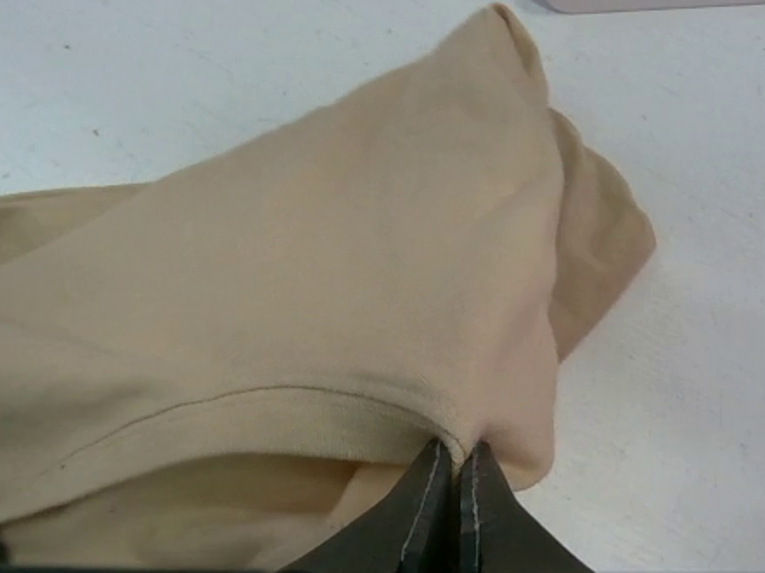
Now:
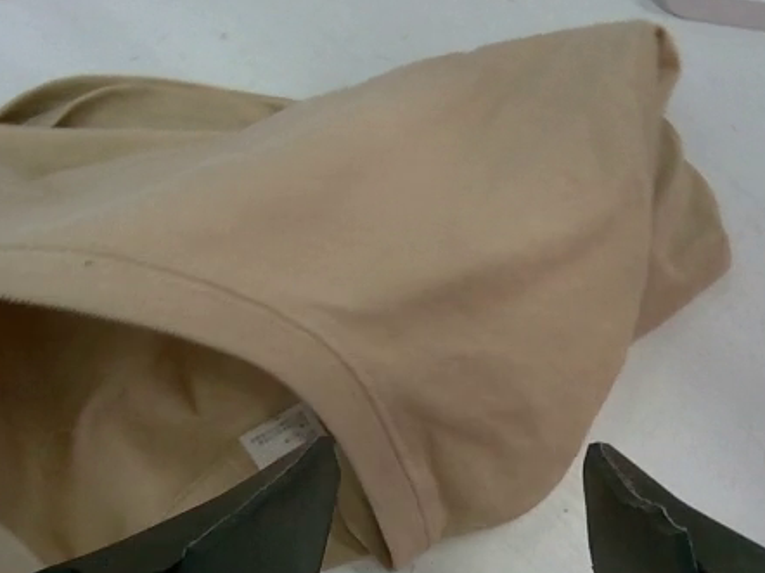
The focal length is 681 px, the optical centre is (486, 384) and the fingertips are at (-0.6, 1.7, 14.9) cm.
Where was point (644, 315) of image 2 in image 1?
[575, 317]
